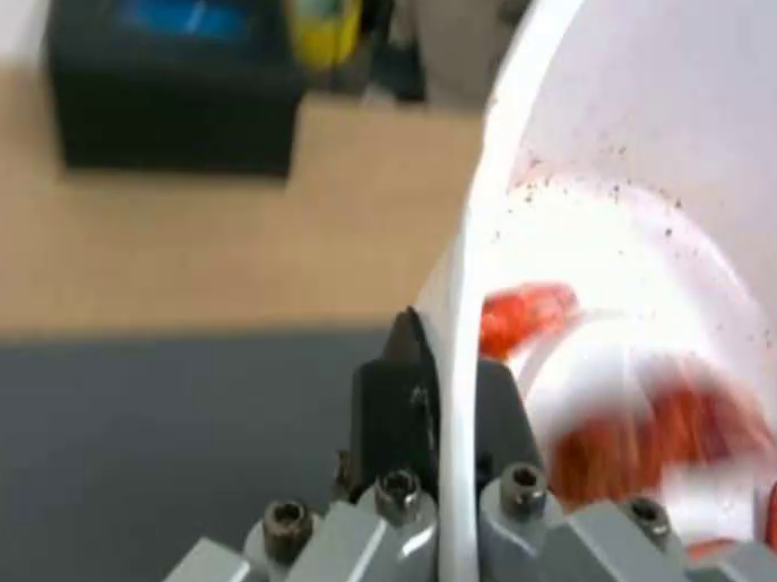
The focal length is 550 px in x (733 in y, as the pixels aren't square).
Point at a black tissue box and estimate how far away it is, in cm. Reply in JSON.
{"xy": [175, 75], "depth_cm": 44.9}
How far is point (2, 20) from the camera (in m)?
0.509
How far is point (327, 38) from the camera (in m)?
0.837
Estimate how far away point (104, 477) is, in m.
0.357
